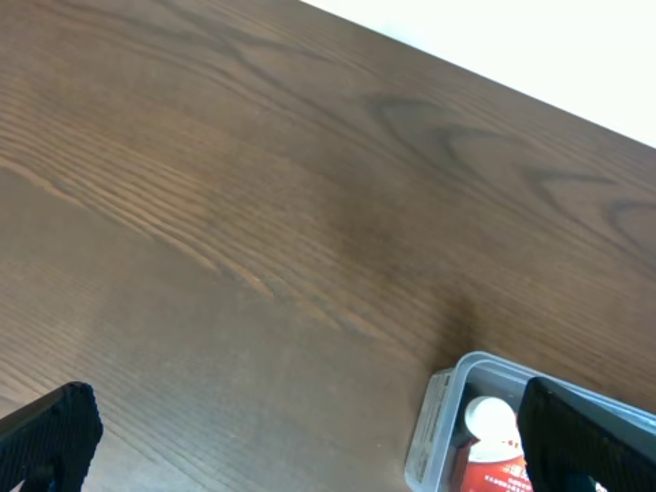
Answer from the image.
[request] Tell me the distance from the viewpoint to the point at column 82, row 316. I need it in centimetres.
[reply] around 41.6 cm
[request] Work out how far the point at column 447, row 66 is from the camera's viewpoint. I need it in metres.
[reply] around 0.548 m
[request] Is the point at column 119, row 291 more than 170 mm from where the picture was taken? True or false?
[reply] true
